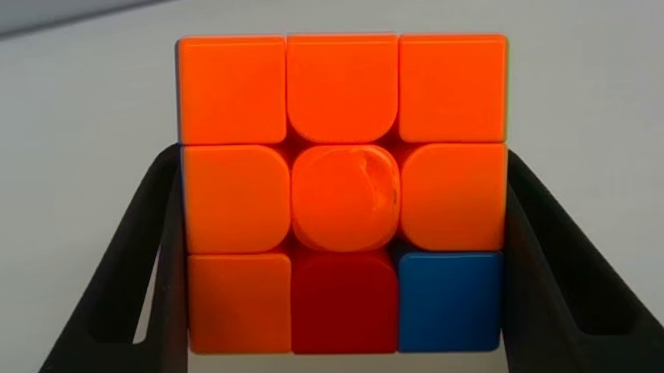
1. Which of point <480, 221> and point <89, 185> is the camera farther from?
point <89, 185>
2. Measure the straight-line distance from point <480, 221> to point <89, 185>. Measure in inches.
11.1
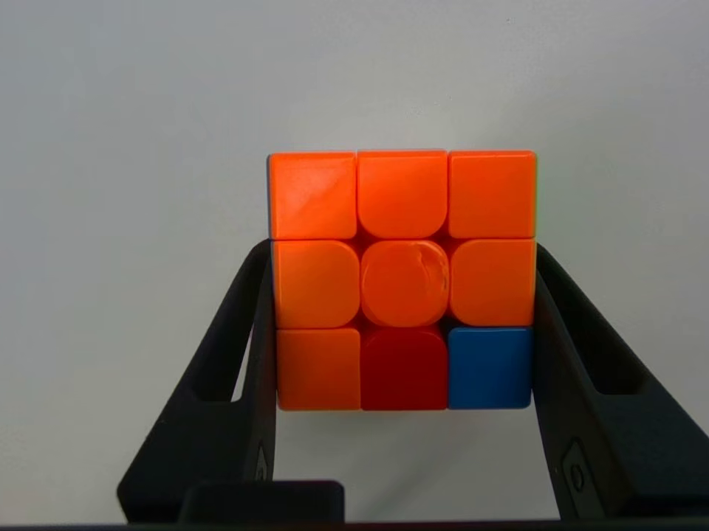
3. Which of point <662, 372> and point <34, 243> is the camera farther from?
point <34, 243>
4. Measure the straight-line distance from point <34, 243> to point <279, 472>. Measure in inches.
4.9
